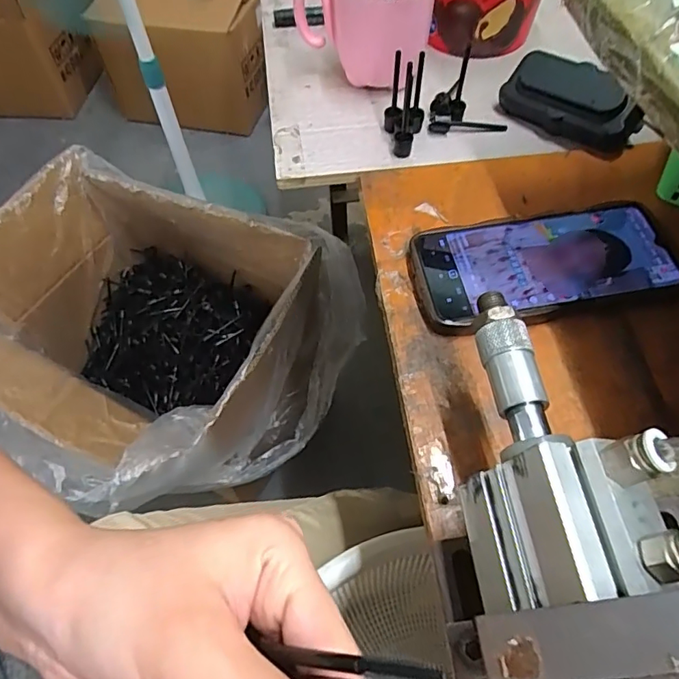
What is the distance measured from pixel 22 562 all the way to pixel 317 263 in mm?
579

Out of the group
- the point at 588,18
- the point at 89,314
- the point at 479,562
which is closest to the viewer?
the point at 479,562

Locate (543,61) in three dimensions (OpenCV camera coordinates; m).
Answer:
(0.163, -0.222, 0.411)

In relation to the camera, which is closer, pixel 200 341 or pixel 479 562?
pixel 479 562

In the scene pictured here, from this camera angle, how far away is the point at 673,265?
0.324 metres

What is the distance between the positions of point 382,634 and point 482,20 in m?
0.556

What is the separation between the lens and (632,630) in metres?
0.146

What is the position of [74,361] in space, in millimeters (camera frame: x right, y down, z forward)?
(-502, 42, 973)

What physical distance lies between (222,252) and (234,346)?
166 mm

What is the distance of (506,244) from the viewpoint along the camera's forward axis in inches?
13.33

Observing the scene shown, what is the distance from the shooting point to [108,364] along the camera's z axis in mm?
982

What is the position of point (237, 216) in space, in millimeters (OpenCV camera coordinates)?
(-147, -176, 737)

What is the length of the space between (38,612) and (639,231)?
1.233 feet

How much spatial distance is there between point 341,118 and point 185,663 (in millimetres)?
408

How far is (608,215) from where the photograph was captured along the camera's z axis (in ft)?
1.139

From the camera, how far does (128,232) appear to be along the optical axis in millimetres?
965

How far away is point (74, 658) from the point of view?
0.144 m

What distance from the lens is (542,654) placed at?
0.150 meters

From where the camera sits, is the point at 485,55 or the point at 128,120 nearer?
the point at 485,55

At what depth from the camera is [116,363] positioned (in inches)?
38.57

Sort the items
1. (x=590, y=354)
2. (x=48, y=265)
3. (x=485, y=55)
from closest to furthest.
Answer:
1. (x=590, y=354)
2. (x=485, y=55)
3. (x=48, y=265)

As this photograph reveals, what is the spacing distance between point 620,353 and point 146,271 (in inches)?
35.69

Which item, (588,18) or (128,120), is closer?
(588,18)
